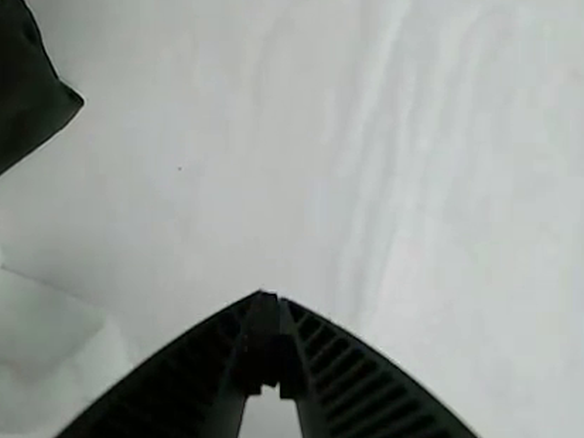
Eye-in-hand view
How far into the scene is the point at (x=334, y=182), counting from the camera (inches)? 8.1
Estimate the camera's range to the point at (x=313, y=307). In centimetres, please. 22.3
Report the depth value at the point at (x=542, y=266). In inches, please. 8.4
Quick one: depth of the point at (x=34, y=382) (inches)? 8.5
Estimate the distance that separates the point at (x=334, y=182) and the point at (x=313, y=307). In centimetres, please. 4.6
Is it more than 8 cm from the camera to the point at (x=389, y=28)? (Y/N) Y
